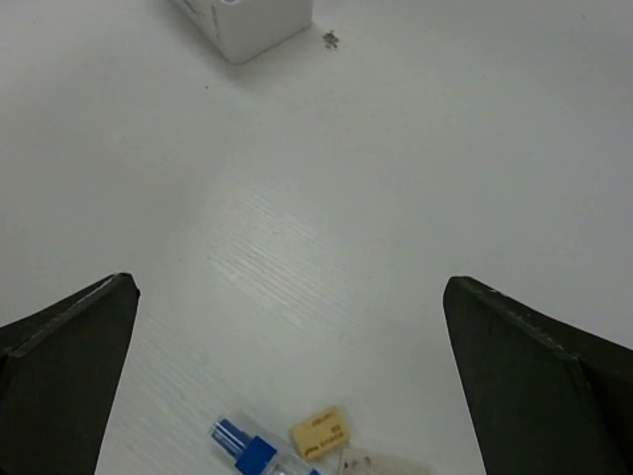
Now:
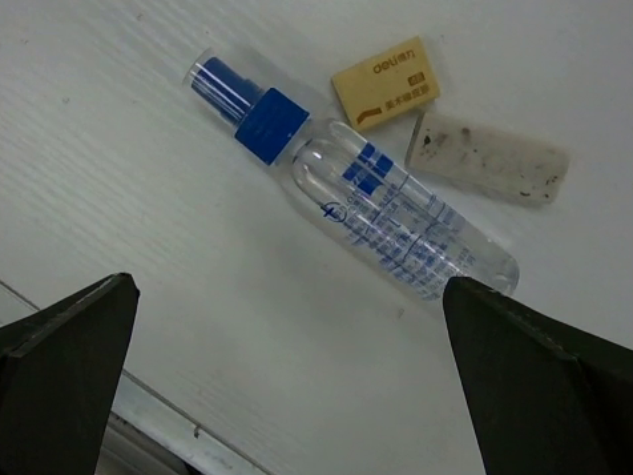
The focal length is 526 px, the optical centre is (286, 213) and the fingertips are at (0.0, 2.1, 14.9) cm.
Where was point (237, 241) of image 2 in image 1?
out of view
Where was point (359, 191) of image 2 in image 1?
out of view
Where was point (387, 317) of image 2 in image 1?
out of view
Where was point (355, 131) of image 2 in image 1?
[304, 460]
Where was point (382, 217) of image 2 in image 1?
out of view
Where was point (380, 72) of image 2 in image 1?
[316, 425]
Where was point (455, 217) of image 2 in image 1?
out of view
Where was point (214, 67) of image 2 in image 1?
[225, 424]
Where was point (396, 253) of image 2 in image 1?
out of view
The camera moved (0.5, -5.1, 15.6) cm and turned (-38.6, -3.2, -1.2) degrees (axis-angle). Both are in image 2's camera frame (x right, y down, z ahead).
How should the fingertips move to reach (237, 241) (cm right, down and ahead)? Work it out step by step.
Match in image 1: out of view, so can't triangulate
Depth: about 20.3 cm
Right of the camera = (x - centre x) * depth / focal length = (237 - 286) * 20.3 / 526 = -1.9 cm
Down from the camera = (y - centre y) * depth / focal length = (241 - 213) * 20.3 / 526 = 1.1 cm
Offset = (right, down, depth) - fingertips = (-1.9, 1.1, 20.3) - (0.0, 2.1, 14.9) = (-1.9, -1.0, 5.4) cm
Between the fingers? no
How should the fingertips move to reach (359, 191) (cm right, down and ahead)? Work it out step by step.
Match in image 1: out of view, so can't triangulate
Depth: about 17.6 cm
Right of the camera = (x - centre x) * depth / focal length = (359 - 286) * 17.6 / 526 = 2.4 cm
Down from the camera = (y - centre y) * depth / focal length = (191 - 213) * 17.6 / 526 = -0.7 cm
Offset = (right, down, depth) - fingertips = (2.4, -0.7, 17.6) - (0.0, 2.1, 14.9) = (2.4, -2.8, 2.7) cm
Between the fingers? no
